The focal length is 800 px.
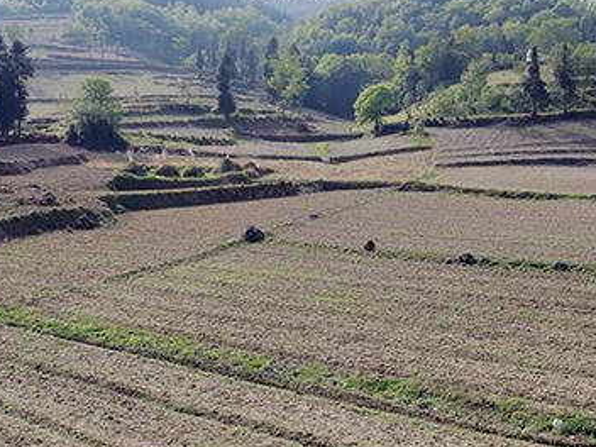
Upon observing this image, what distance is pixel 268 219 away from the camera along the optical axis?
44.8 metres

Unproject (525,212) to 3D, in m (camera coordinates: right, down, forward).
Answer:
(12.24, -0.59, 42.32)

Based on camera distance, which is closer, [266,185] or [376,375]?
[376,375]

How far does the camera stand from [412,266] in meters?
32.0

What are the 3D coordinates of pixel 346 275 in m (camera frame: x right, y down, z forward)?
(1.88, 1.99, 30.97)

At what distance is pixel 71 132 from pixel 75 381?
2093 inches

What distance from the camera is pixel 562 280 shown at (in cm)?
2826

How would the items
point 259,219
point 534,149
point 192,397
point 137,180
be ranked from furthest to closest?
point 534,149, point 137,180, point 259,219, point 192,397

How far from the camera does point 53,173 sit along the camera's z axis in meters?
57.7

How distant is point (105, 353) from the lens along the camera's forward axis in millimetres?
23291

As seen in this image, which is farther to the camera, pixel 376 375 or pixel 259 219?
pixel 259 219

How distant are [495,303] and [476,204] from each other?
21362 millimetres

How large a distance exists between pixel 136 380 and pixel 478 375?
8654mm

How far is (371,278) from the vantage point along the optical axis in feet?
99.2

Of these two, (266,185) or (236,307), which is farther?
(266,185)

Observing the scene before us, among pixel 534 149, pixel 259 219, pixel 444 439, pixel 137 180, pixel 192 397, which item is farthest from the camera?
pixel 534 149

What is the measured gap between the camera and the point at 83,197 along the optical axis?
48239 mm

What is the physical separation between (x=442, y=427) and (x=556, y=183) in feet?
122

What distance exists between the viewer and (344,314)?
84.3ft

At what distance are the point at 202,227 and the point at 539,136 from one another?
4121cm

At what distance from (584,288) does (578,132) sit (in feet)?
164

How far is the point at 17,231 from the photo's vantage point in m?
41.1

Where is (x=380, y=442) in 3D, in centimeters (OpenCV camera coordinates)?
(171, 455, 1667)
